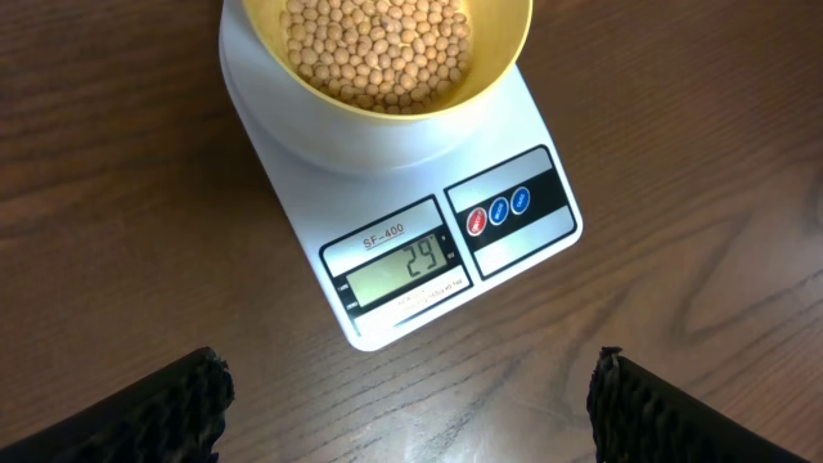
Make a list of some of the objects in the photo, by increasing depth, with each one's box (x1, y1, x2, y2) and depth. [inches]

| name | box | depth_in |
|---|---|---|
| yellow bowl | [243, 0, 532, 123] | 7.6 |
| white digital kitchen scale | [220, 1, 583, 351] | 8.7 |

